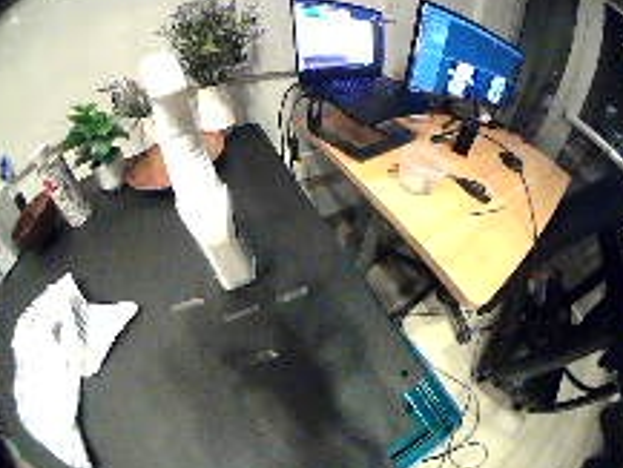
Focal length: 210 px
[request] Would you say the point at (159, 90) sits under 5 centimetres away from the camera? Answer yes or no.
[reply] No
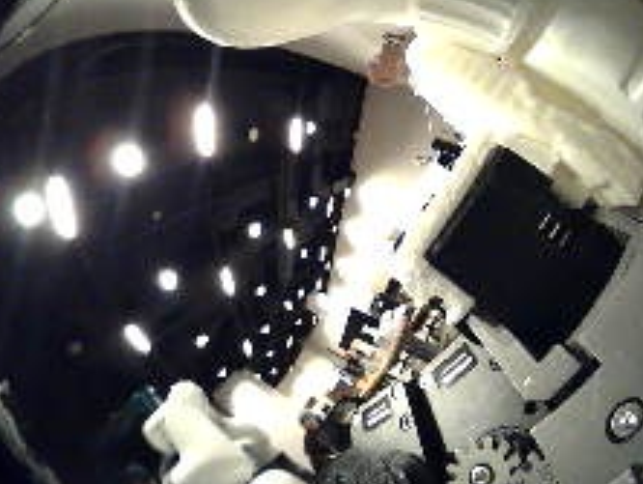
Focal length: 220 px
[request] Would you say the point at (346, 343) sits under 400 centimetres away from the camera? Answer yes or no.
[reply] Yes
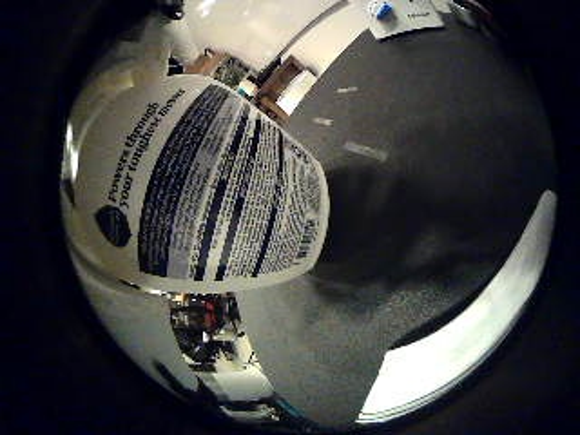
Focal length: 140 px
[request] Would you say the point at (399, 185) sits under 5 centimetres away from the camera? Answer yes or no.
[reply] No
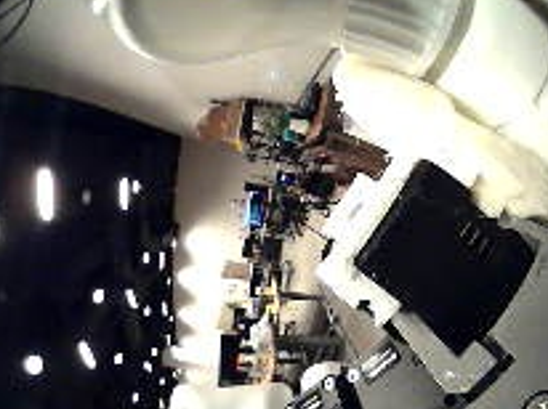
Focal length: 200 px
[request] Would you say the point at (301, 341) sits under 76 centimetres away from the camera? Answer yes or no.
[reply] No
